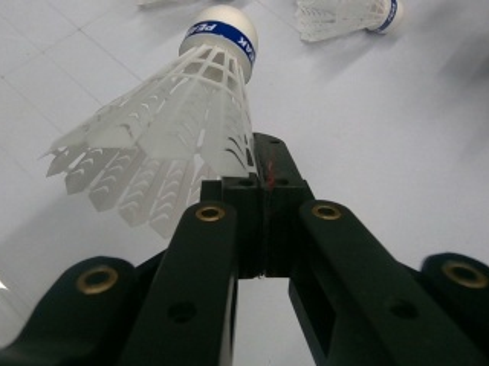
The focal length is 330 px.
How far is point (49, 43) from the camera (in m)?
0.22
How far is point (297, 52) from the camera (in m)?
0.25
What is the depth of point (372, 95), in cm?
24.7
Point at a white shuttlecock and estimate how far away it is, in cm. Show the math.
Position in the image: (330, 19)
Endpoints: (297, 20), (399, 20)
Span in pixels = 399 - 297 = 102 px
True span ≈ 7.6 cm
Distance = focal length × true span / span in pixels = 330 × 7.6 / 102 = 24.6 cm
